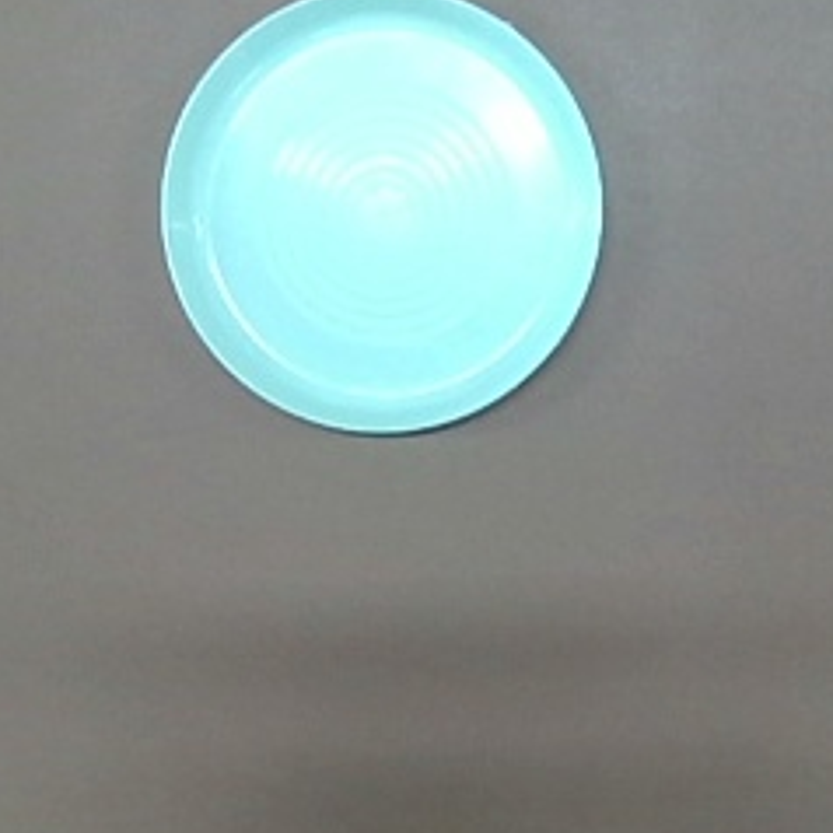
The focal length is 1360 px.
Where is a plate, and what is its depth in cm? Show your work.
Pixel: (383, 194)
Edge pixels: (162, 210), (600, 210)
Span in the image = 600 - 162 = 438 px
Real span ≈ 18.6 cm
Distance from the camera = focal length × real span / span in the image = 1360 × 18.6 / 438 = 57.8 cm
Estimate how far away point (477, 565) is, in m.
0.592
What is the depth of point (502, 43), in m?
0.564
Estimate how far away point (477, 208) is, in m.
0.573
